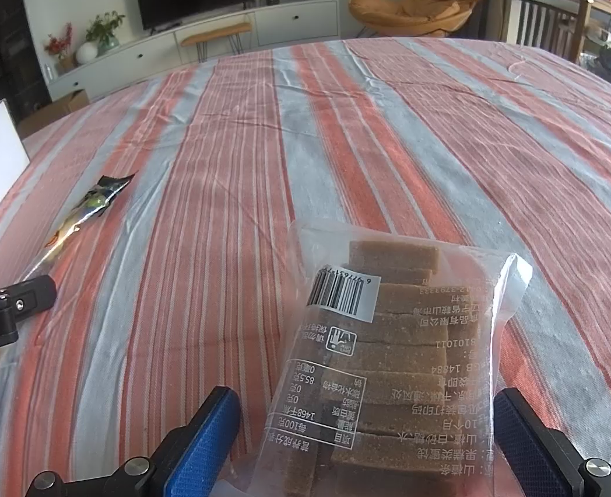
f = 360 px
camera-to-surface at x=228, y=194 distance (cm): 21
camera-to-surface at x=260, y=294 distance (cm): 15
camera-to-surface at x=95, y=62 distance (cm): 218
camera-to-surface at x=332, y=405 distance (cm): 9
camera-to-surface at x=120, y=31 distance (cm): 221
